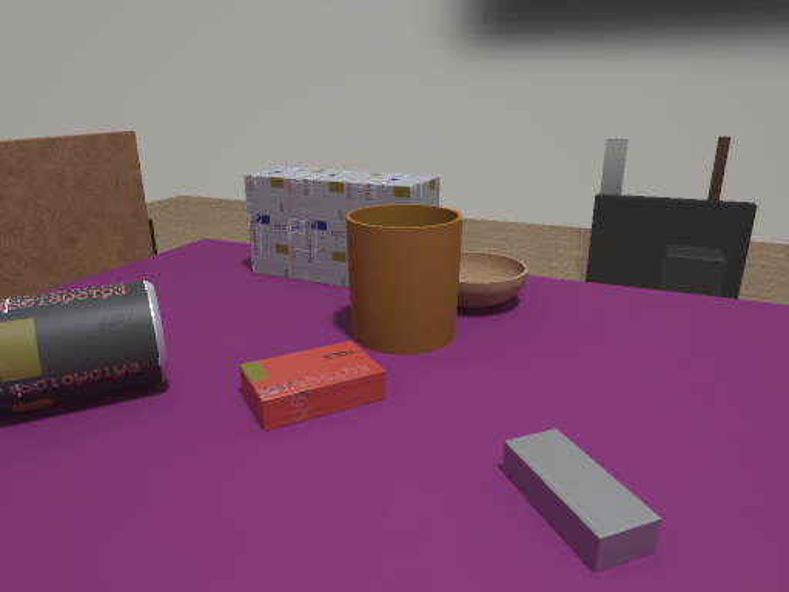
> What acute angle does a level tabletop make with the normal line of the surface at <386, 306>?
2 degrees
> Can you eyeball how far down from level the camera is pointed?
20 degrees
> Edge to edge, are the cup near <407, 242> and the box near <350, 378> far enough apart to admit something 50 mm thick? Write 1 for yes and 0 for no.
0
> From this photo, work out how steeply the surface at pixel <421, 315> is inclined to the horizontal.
88 degrees
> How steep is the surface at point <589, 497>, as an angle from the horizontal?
0 degrees
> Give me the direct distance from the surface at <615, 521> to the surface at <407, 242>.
237 mm
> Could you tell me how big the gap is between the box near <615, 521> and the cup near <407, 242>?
153 mm
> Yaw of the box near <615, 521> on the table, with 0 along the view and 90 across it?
21 degrees
